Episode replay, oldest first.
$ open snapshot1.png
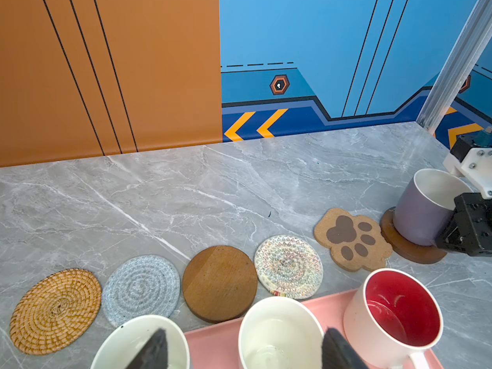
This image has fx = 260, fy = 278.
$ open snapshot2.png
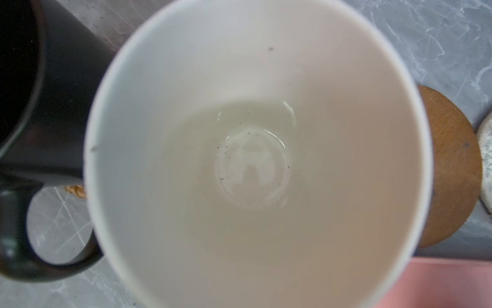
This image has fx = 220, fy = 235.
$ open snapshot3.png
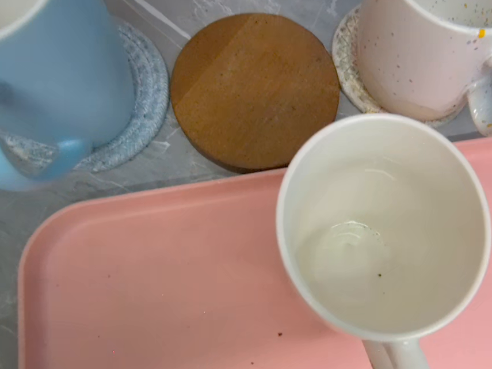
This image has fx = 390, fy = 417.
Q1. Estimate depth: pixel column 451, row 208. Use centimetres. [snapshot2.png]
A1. approx. 15.0 cm

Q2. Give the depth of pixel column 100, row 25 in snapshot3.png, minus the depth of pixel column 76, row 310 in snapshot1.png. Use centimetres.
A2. -13.5 cm

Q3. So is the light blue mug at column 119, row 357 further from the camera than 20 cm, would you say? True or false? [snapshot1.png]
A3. true

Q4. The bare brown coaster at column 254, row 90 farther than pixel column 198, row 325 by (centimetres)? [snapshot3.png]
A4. approx. 3.7 cm

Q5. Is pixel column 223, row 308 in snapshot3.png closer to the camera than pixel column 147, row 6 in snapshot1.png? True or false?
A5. true

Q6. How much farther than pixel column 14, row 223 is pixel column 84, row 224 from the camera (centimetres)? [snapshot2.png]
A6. approx. 8.4 cm

